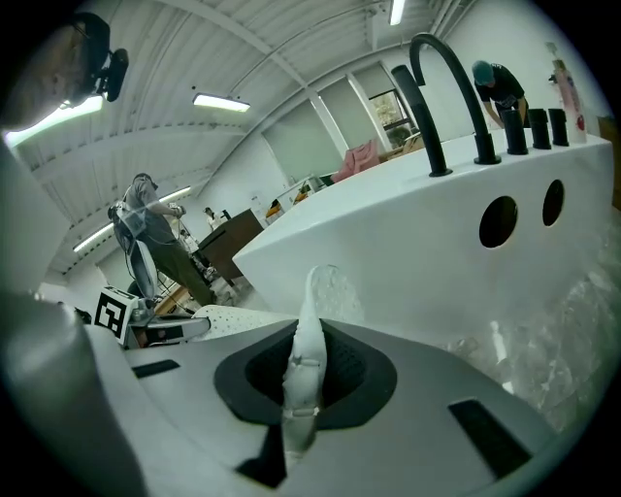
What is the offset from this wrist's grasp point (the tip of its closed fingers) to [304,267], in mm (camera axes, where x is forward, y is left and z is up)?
(255, 6, 2)

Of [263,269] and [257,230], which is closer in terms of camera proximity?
[263,269]

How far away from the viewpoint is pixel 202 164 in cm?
353.6

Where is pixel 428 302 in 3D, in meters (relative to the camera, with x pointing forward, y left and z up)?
(0.295, -0.297, -0.139)

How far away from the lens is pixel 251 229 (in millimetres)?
1628

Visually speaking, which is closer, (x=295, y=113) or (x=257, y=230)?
(x=257, y=230)

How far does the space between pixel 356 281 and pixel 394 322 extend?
20.4 centimetres

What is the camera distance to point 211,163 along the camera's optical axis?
3.869 m

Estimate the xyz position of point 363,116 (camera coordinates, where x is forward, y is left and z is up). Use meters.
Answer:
(2.571, -1.225, 2.955)

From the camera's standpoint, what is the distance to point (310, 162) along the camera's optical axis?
3476mm

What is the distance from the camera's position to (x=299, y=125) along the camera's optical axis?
3051 millimetres

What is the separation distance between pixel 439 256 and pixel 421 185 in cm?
14.4

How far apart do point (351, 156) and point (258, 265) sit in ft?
8.077

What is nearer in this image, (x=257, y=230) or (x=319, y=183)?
(x=257, y=230)

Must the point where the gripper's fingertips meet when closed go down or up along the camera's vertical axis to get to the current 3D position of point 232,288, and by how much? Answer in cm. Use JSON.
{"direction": "down", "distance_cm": 55.5}

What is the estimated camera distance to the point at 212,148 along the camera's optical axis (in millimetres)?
3102

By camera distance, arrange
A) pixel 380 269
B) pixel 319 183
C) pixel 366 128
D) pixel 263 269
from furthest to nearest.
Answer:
1. pixel 319 183
2. pixel 366 128
3. pixel 263 269
4. pixel 380 269

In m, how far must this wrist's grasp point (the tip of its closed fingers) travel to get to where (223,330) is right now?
0.225

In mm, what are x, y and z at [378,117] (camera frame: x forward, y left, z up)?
(2479, -1563, 2905)

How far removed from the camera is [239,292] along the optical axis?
170.1 cm

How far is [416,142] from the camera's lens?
5.156 feet

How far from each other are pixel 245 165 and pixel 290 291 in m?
4.698

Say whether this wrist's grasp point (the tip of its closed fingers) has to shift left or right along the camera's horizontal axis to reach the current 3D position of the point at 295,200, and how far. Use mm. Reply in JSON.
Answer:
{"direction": "left", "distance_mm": 288}

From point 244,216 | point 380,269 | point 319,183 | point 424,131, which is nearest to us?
point 424,131

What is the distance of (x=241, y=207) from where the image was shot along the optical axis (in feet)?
15.298

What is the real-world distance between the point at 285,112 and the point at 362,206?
4.303m

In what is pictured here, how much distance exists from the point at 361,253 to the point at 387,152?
3.019 m
